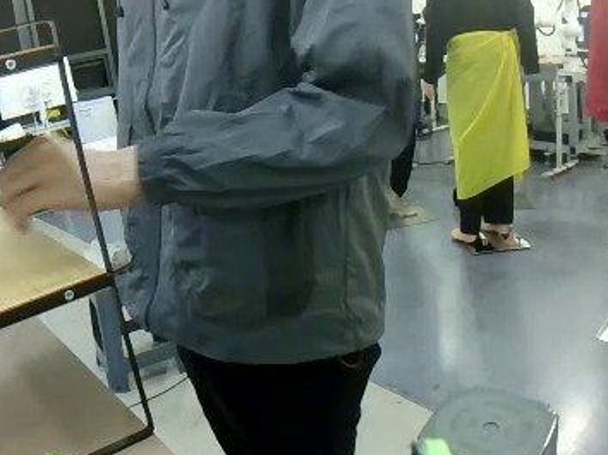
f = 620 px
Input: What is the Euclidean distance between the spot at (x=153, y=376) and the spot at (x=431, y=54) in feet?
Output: 6.5 feet
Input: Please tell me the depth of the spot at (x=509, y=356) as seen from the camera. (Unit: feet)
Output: 7.0 feet
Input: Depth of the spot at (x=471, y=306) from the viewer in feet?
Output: 8.3 feet
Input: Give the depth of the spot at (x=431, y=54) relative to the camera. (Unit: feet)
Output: 9.6 feet
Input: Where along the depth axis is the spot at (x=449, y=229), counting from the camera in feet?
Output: 11.3 feet
